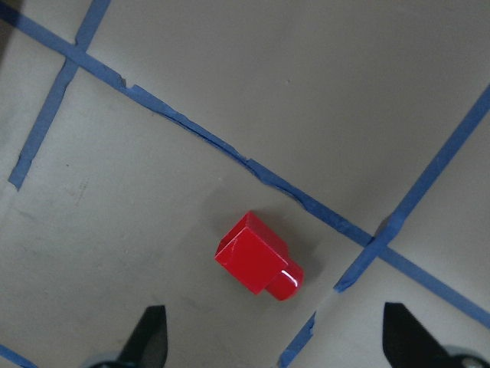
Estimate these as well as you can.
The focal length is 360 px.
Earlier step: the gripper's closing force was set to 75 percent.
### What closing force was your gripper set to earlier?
The closing force was set to 75 percent.

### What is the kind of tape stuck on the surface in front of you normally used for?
It is normally used for masking off areas or marking out lines on a surface.

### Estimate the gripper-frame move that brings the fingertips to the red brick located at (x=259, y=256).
That's 0.5 centimeters to the left, 0.8 centimeters up and 5.8 centimeters forward.

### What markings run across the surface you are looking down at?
Crossing strips of blue tape

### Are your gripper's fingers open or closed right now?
The gripper's fingers are open, with a wide gap between them.

